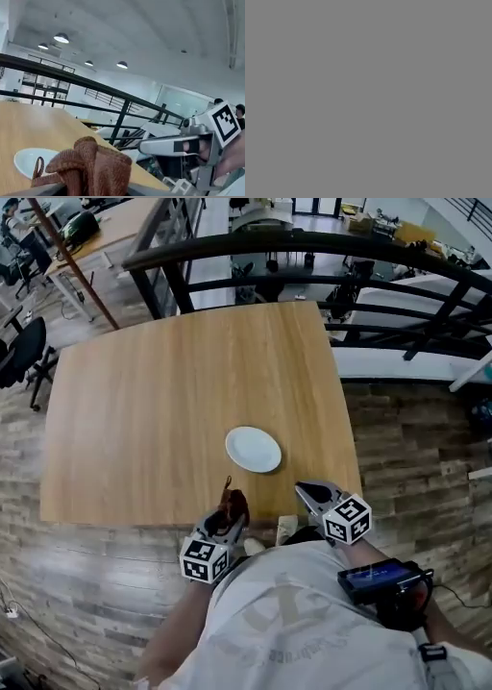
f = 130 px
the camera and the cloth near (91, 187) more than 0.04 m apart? Yes
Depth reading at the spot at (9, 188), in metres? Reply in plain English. The spot at (9, 188) lies at roughly 0.13 m from the camera.
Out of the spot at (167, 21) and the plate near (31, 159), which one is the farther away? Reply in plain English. Of the spot at (167, 21) and the plate near (31, 159), the one farther from the camera is the spot at (167, 21).
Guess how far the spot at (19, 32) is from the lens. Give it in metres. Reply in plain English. From the viewpoint of this photo, the spot at (19, 32) is 4.33 m away.
